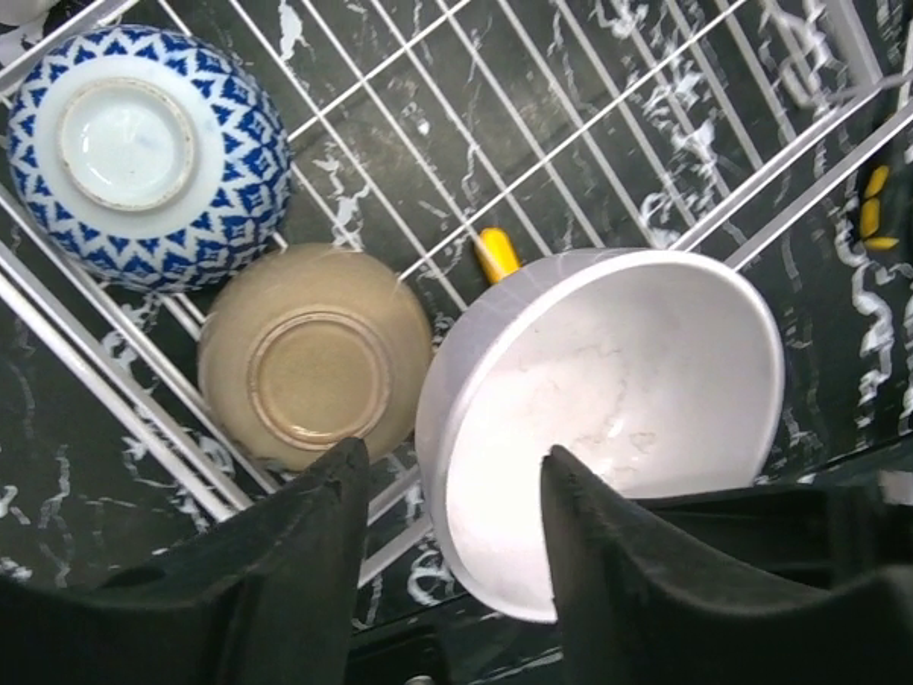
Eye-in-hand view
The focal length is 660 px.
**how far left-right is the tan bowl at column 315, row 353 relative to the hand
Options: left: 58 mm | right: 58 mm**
left: 58 mm

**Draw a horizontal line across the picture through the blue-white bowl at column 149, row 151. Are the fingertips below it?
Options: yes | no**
yes

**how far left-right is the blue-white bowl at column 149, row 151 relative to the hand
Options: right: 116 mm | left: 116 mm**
left: 116 mm

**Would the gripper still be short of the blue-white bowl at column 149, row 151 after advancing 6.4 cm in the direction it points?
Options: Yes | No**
Yes

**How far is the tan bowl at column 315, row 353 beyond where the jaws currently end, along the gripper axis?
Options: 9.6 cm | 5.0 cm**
9.6 cm

